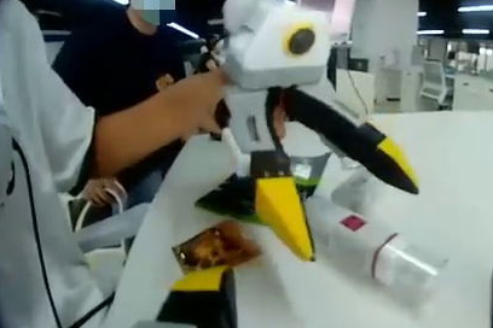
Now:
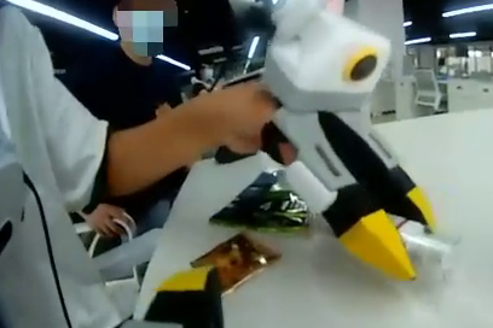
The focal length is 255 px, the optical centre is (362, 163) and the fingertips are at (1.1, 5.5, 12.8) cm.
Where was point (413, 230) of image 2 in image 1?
[403, 245]
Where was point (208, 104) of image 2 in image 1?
[189, 84]
